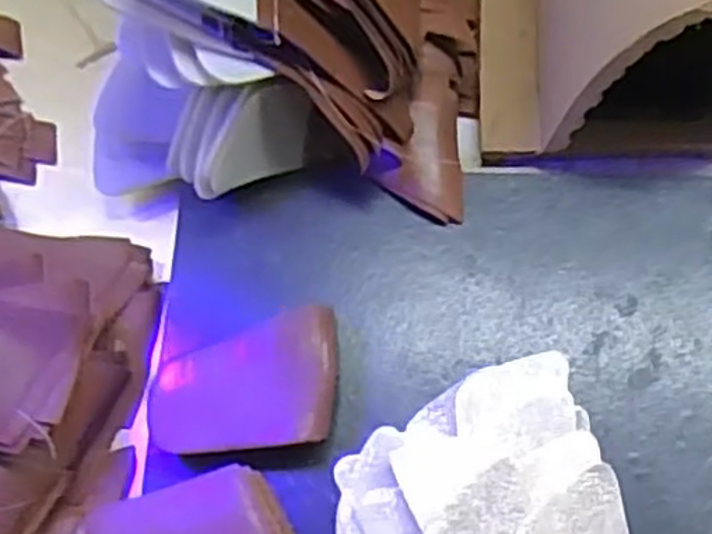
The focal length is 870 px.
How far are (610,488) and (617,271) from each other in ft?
0.518

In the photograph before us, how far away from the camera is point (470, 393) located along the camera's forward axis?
30.2 cm

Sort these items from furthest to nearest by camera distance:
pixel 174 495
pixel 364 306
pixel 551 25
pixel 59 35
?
pixel 59 35 > pixel 551 25 > pixel 364 306 > pixel 174 495

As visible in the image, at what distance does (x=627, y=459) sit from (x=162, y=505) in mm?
205

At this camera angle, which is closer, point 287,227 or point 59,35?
point 287,227

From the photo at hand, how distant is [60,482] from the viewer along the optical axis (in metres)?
0.396

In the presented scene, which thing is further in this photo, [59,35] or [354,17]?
[59,35]

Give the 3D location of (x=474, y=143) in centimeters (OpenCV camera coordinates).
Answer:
(6.5, -6.6, 46.9)

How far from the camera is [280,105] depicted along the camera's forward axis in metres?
0.422

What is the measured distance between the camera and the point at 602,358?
39.8 cm

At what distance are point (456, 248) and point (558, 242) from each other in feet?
0.166

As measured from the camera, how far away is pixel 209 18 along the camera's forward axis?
38.2 centimetres

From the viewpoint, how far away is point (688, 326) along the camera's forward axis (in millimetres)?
399

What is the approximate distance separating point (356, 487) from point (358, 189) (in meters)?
0.180

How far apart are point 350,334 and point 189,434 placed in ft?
0.280

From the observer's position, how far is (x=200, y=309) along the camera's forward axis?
42.3cm

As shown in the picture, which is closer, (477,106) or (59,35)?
(477,106)

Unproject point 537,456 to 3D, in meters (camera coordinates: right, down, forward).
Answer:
(0.062, 0.064, 0.286)

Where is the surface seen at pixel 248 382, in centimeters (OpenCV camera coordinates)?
(-4.7, 5.3, 39.8)

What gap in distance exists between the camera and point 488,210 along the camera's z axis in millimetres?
434

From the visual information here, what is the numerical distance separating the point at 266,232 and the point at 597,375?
0.573 feet

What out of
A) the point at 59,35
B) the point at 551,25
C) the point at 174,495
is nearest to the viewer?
the point at 174,495

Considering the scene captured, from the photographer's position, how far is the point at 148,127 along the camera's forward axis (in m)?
0.454
